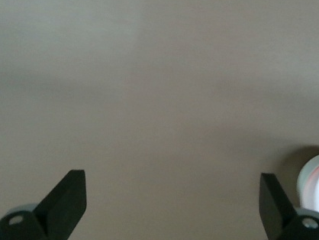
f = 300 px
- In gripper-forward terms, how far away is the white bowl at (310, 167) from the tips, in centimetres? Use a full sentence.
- The forward offset of the white bowl at (310, 167) from the gripper's fingertips along the gripper's pointing direction is 26.9 centimetres.
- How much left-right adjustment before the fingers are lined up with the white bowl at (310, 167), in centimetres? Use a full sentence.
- The off-center distance of the white bowl at (310, 167) from the gripper centerline is 18.7 centimetres right.
